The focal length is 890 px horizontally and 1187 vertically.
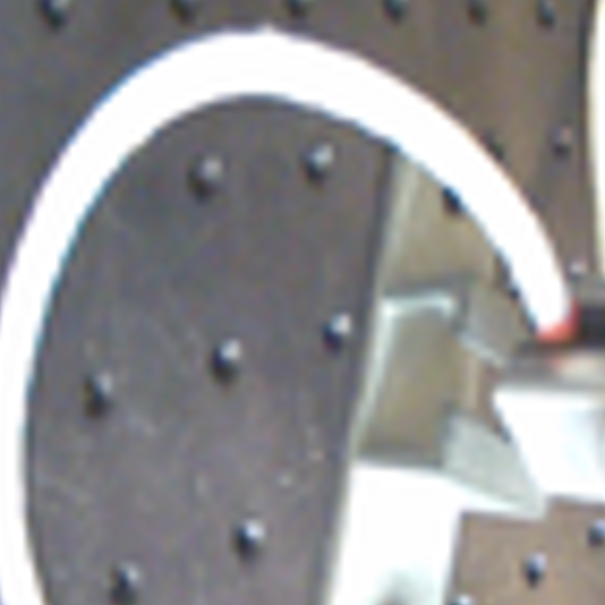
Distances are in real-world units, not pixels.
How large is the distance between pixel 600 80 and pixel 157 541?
0.142 meters

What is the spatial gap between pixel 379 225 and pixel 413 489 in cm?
4.0

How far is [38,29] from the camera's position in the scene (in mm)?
140

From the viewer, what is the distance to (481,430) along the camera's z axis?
5.99 inches

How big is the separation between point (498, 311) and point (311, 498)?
0.043 metres

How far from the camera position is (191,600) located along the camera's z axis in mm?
150

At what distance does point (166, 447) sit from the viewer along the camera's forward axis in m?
0.149

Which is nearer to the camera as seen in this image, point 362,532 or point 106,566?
point 106,566

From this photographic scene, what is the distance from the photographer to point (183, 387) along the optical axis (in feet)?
0.497

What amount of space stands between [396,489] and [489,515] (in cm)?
3.1

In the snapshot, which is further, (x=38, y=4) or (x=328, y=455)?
(x=328, y=455)

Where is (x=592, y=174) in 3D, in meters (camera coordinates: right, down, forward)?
(0.073, -0.025, 0.217)

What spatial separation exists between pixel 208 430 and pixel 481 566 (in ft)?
0.232

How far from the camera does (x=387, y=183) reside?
7.04 inches

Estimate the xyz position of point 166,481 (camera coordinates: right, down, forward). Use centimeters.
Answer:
(-2.3, 2.3, 14.9)

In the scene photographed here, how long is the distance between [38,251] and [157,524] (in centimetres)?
4.2

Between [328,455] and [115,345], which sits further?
[328,455]

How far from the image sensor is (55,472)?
0.138m

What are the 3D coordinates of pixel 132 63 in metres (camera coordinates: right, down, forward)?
(-0.029, -0.031, 0.149)

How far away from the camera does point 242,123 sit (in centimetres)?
16.1

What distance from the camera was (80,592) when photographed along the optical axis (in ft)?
0.456
